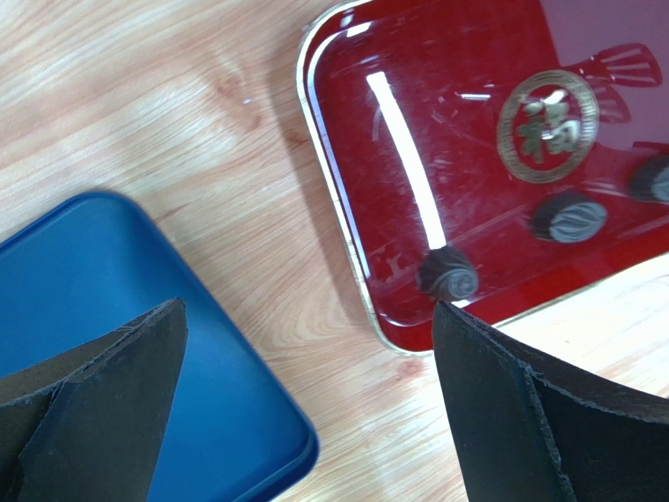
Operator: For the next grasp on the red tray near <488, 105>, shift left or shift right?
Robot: right
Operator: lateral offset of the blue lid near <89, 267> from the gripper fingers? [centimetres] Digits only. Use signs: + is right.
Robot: -10.2
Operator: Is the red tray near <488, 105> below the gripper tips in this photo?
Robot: no
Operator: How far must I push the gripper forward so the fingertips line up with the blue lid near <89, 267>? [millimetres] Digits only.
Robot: 47
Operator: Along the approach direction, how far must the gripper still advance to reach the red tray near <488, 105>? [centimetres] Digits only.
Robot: 11.7
